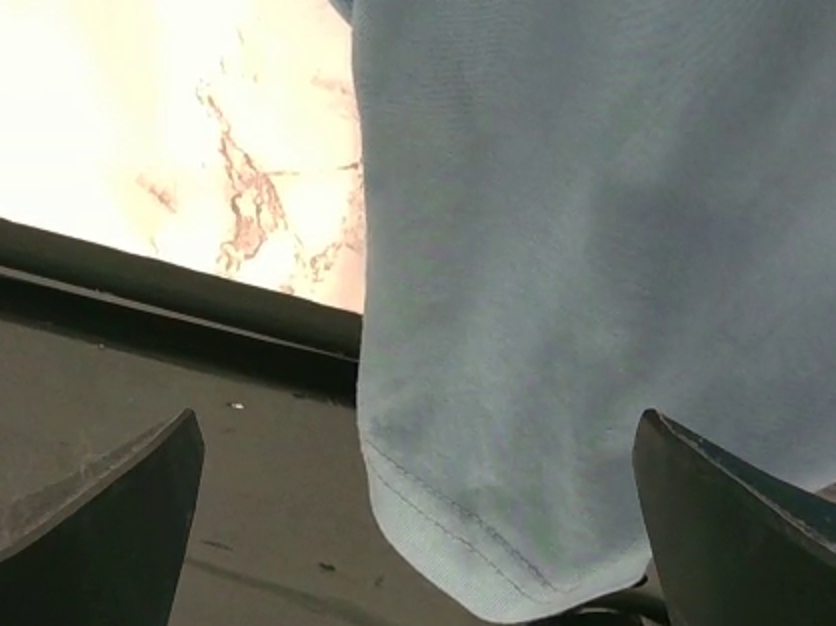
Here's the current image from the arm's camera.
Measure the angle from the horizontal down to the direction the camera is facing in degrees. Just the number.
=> 59
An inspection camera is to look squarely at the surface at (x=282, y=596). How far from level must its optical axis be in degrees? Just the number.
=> 90
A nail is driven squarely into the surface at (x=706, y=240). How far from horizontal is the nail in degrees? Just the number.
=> 82
